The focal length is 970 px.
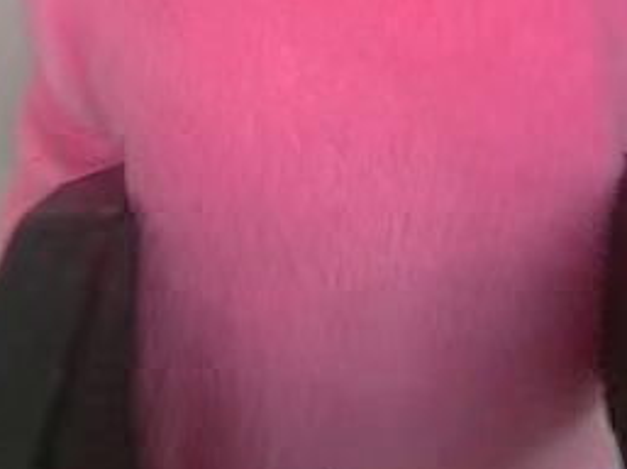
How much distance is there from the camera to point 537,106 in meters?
0.080

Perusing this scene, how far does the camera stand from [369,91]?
0.250 ft

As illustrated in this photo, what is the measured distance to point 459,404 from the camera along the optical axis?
0.272ft

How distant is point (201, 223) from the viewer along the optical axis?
0.078 meters

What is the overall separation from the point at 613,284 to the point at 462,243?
0.015 metres

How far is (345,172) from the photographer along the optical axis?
0.075m

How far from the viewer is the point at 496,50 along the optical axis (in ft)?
0.260

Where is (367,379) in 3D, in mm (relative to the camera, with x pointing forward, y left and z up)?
(79, -4, -11)

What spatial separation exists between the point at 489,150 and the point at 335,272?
1.6 centimetres

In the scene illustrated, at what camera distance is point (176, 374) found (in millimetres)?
79

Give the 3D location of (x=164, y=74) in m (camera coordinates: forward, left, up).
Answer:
(0.079, 0.012, 0.013)

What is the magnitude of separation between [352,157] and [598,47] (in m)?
0.026

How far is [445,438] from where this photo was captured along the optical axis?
0.275ft

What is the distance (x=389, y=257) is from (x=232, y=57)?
0.020 metres

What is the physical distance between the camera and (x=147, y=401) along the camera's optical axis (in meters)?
0.080

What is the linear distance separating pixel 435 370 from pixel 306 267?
0.014 m

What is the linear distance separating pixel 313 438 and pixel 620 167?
0.115 feet

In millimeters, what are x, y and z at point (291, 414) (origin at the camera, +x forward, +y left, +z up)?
(79, 2, -14)
